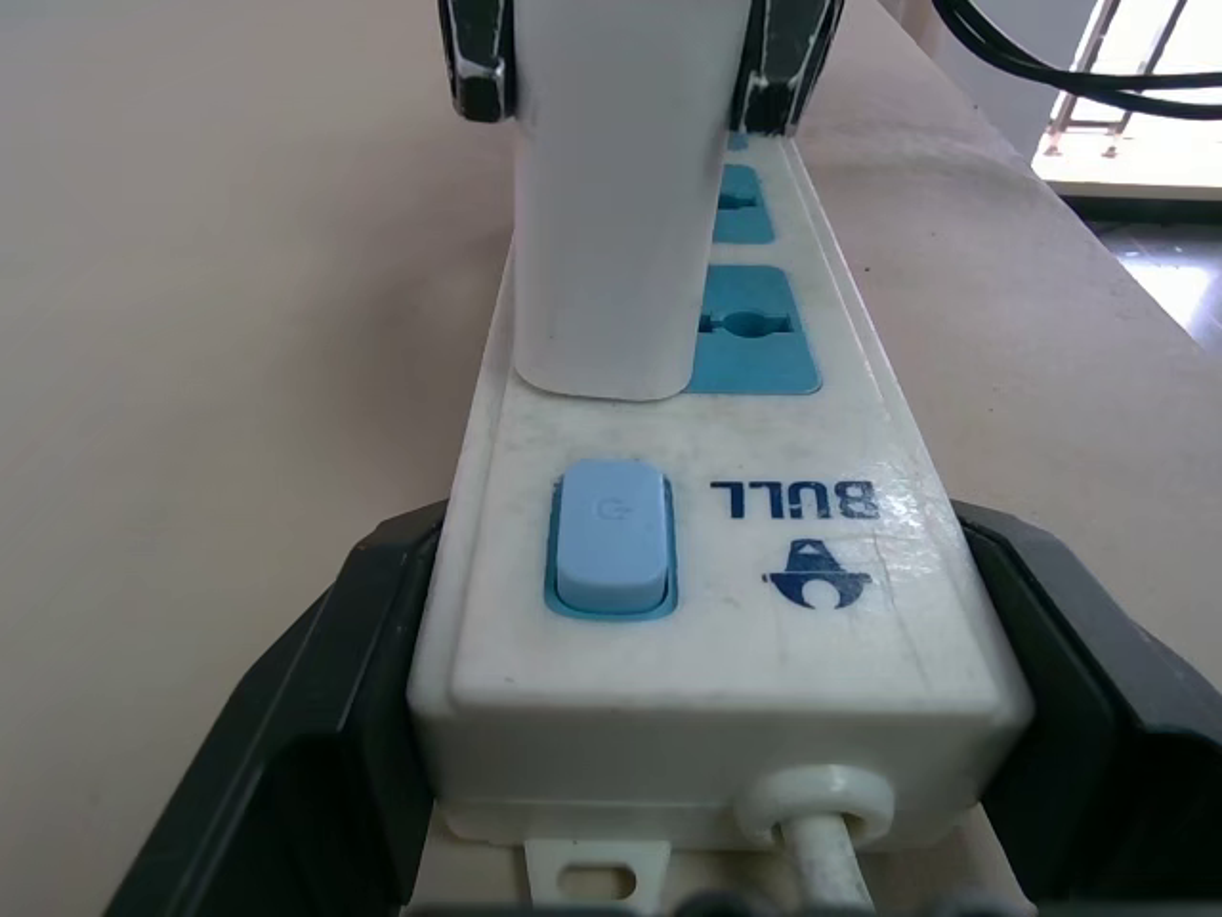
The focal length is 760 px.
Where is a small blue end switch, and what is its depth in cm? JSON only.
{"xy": [613, 516], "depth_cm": 7.8}
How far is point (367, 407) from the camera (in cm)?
13.2
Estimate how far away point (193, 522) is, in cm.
11.2
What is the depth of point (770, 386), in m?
0.100
